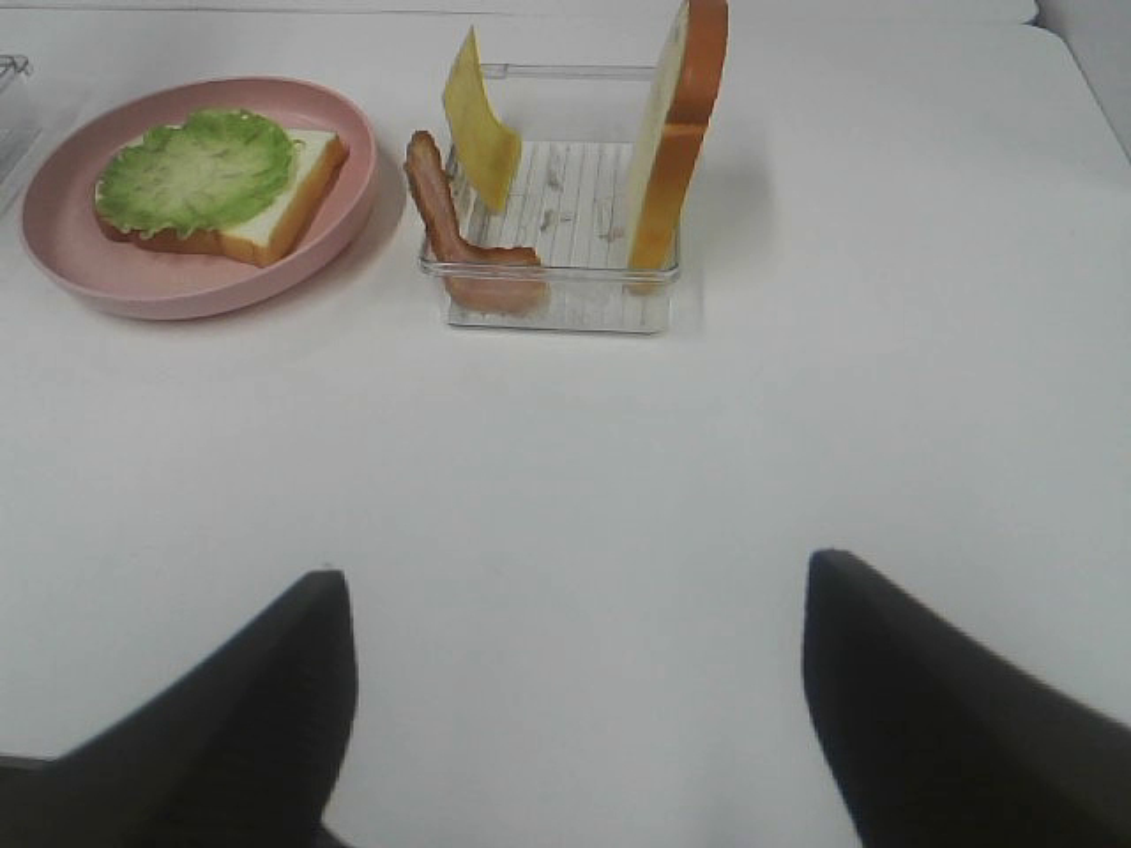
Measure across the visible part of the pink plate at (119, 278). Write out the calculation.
Actual size ≈ 19.8 cm
Opposite edges: (26, 243), (375, 155)
Size in pixels = √((375 - 26)² + (243 - 155)²) = 360 px
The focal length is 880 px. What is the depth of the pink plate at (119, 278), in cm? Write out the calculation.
Depth = focal length · actual size / size in pixels = 880 · 19.8 / 360 = 48.4 cm
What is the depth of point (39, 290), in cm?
50.6
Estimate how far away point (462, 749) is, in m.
0.339
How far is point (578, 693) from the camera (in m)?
0.352
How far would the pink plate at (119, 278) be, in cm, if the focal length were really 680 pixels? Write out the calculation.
Depth = focal length · actual size / size in pixels = 680 · 19.8 / 360 = 37.4 cm
